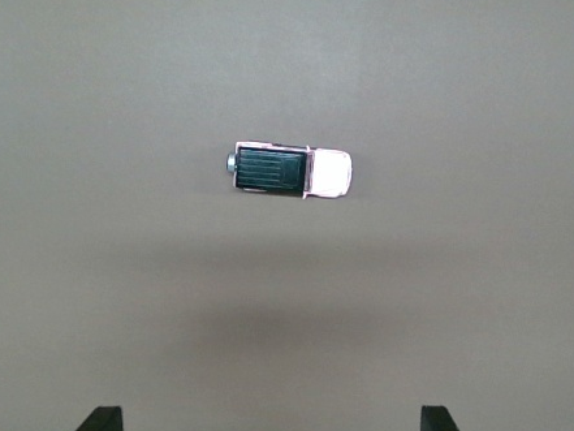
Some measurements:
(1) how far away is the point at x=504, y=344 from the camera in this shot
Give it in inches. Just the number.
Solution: 23.1
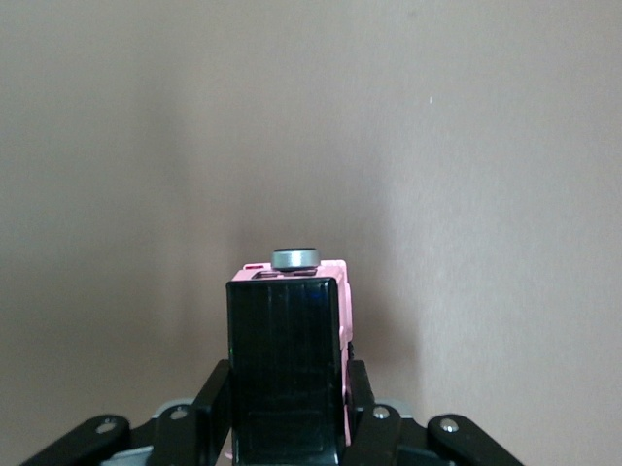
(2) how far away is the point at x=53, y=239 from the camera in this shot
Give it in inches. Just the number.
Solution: 7.5
